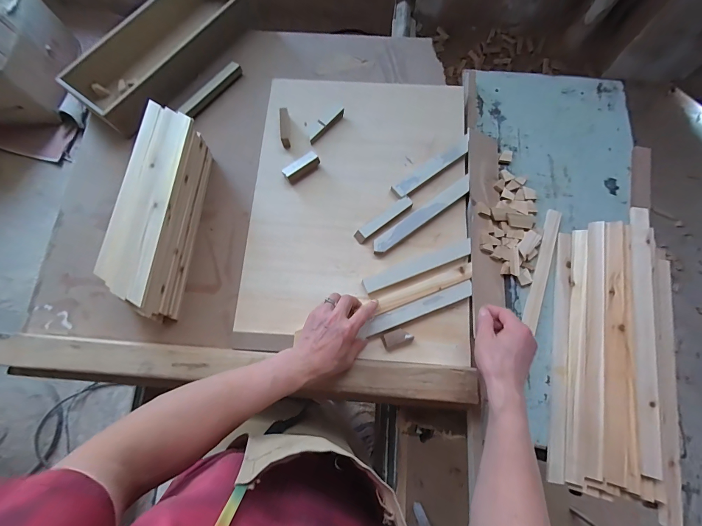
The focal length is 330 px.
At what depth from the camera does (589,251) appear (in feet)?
2.080

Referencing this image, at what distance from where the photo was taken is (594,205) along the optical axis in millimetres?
694

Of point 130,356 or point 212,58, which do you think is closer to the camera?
point 130,356

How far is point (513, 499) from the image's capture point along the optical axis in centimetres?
37.0

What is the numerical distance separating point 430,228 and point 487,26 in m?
1.795

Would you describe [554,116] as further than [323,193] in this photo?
Yes

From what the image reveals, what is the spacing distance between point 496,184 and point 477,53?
4.978 feet

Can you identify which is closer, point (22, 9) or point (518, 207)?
point (518, 207)

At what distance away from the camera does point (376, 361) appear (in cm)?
56.8

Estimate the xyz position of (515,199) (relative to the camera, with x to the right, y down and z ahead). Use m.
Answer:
(0.345, -0.134, 0.683)

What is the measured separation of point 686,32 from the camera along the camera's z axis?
5.026ft

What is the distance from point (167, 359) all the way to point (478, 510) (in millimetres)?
517

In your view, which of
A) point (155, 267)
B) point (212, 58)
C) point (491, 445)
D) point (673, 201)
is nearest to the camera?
point (491, 445)

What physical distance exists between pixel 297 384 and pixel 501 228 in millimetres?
493

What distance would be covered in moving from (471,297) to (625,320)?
26.7 centimetres

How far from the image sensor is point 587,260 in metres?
0.630

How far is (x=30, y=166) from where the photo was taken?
1.637 meters

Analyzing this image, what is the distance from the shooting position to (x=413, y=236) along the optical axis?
0.632m

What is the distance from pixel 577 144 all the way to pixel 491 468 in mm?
695

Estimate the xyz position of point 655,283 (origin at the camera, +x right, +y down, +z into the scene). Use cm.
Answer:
(55.1, 3.8, 58.8)

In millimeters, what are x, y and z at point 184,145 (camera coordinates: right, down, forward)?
(-299, -211, 586)

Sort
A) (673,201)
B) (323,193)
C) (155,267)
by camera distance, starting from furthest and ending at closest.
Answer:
1. (673,201)
2. (323,193)
3. (155,267)

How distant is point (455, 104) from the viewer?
2.278 feet
